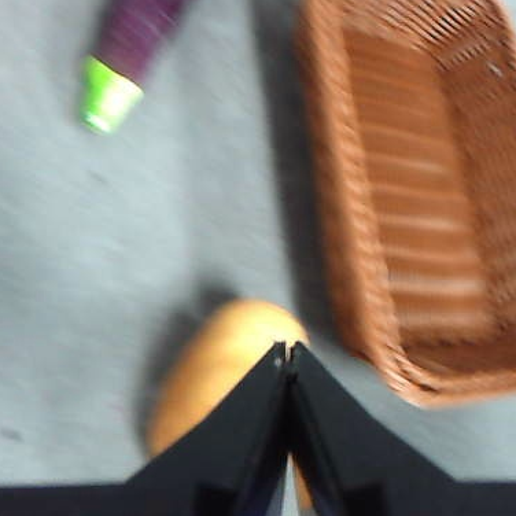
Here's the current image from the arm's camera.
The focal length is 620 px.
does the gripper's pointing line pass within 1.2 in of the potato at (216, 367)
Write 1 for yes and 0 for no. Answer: 0
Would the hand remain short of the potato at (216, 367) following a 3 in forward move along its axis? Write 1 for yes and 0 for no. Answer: 1
